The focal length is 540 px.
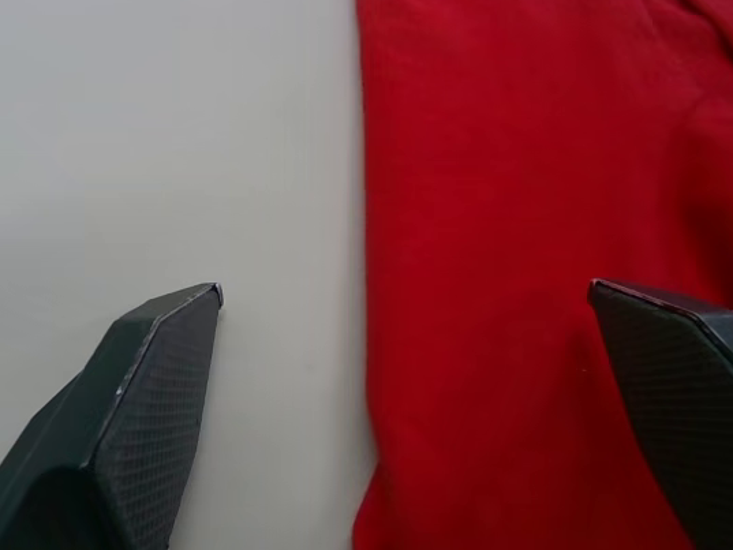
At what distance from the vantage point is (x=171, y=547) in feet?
0.28

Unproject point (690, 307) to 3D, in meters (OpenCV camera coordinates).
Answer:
(0.044, 0.004, 0.075)

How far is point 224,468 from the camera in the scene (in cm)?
9.1

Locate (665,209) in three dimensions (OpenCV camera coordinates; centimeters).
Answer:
(6.8, -1.5, 12.4)

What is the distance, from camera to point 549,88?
14.3cm

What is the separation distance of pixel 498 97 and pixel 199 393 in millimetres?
101

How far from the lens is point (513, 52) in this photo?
0.477ft

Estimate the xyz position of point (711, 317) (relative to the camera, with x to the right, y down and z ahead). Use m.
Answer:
(0.045, 0.005, 0.071)

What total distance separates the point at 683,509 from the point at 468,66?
109mm

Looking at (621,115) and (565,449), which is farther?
(621,115)

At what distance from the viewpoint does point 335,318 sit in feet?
0.36

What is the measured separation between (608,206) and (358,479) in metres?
0.08

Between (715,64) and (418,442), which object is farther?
(715,64)

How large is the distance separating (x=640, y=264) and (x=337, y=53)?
0.10 meters

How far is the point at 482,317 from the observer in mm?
101

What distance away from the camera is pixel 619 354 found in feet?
0.29

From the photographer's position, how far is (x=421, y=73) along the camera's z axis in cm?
13.4

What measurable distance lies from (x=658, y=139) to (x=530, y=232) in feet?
0.16

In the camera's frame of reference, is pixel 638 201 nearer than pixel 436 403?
No

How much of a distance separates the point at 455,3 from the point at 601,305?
100mm

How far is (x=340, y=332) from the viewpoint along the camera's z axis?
4.28 inches
